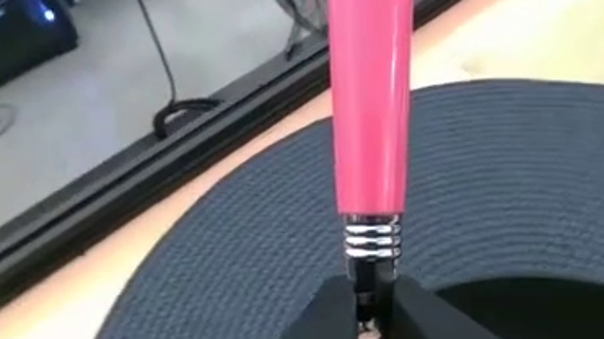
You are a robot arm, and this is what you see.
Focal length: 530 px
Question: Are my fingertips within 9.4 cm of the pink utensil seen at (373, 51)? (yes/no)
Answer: yes

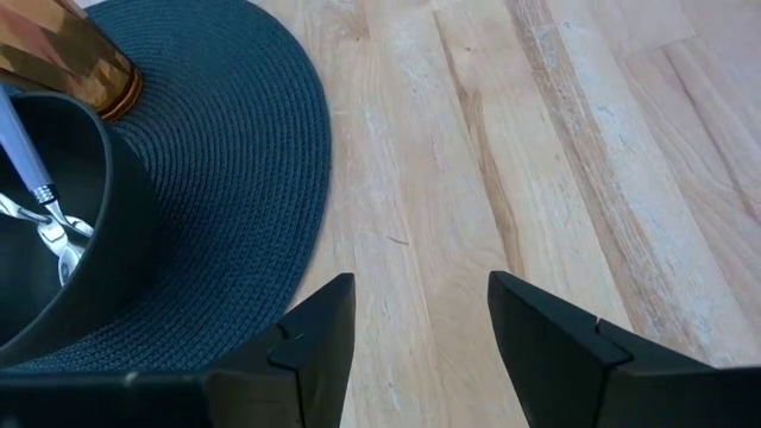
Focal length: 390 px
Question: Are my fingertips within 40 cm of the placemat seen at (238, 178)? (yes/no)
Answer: yes

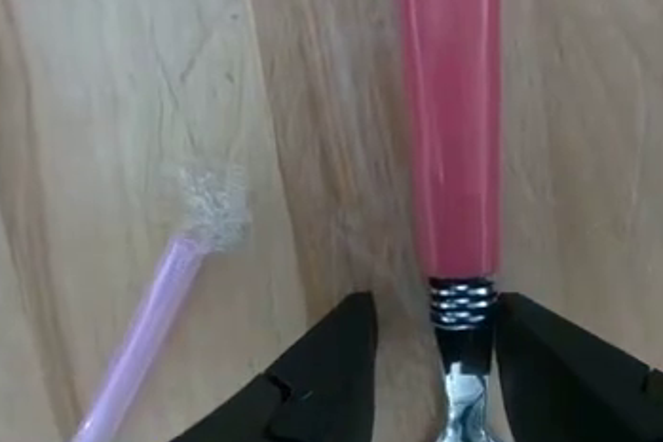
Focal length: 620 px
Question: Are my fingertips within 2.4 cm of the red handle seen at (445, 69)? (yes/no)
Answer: no

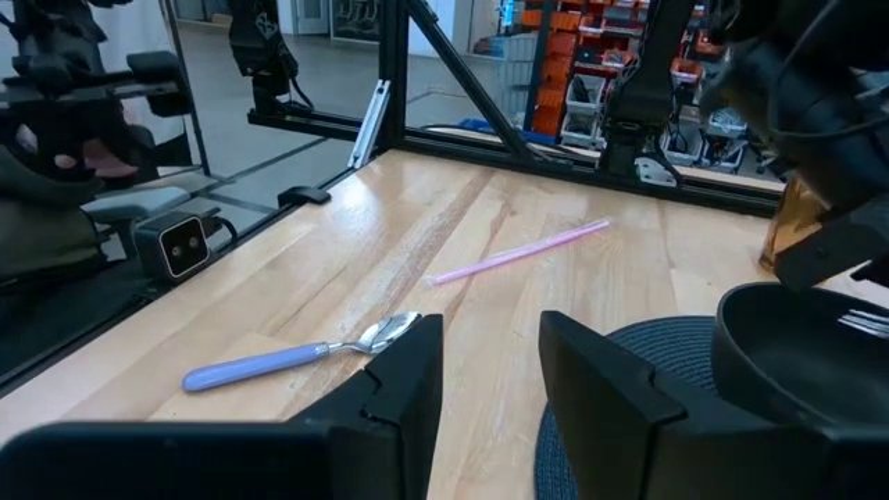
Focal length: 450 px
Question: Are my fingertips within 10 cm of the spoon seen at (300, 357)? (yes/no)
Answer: no

